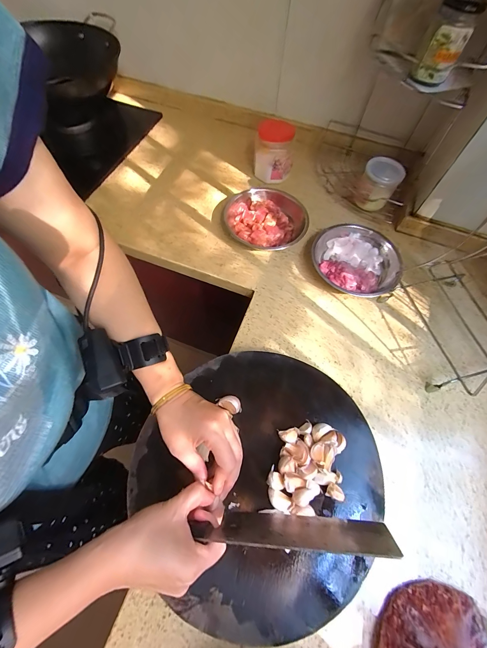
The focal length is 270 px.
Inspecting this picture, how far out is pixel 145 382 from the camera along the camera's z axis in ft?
1.067

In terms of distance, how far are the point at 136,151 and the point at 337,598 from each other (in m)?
1.077

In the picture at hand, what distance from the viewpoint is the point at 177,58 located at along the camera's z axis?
1124mm

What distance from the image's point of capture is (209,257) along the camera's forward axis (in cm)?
63.1

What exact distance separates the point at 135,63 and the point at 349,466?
1.682 metres

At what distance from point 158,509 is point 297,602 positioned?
0.243 meters

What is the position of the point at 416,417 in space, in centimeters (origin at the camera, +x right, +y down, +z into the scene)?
(31.2, 17.0, 49.6)

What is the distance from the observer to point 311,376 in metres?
0.469

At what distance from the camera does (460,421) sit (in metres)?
0.497

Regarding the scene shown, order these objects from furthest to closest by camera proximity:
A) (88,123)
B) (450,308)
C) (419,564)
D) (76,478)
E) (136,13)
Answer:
(136,13)
(88,123)
(450,308)
(419,564)
(76,478)

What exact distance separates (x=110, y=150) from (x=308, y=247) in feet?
2.053

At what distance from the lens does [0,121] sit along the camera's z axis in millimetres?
175

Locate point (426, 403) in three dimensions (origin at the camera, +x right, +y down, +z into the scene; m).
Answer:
(0.339, 0.147, 0.509)

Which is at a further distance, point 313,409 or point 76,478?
point 313,409

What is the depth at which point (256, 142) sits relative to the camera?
0.698 meters

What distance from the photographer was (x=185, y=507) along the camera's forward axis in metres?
0.279

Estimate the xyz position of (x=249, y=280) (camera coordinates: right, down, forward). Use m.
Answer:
(0.013, -0.097, 0.611)

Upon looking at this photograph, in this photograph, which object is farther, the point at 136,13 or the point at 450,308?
the point at 136,13

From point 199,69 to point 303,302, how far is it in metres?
1.169

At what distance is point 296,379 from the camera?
46.2cm

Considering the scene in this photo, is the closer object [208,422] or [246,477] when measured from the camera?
[208,422]

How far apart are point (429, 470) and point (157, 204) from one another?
80.2cm

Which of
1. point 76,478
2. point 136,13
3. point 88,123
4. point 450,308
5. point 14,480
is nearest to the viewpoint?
point 14,480
